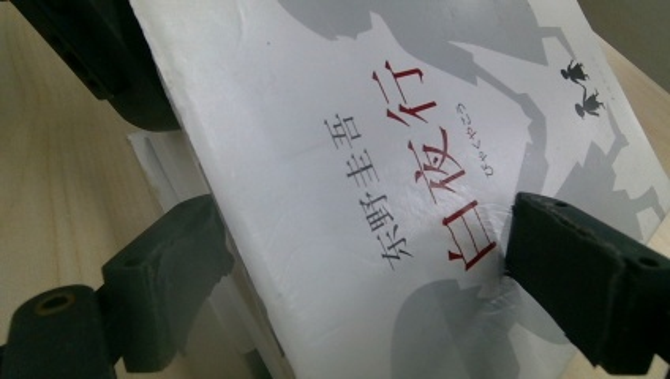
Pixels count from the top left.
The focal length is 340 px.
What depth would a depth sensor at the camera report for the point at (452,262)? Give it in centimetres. 9.8 cm
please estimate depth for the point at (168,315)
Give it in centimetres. 6.3 cm
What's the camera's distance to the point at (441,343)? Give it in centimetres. 9.3 cm
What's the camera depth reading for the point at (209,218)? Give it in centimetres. 7.9 cm
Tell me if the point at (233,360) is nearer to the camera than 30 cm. yep
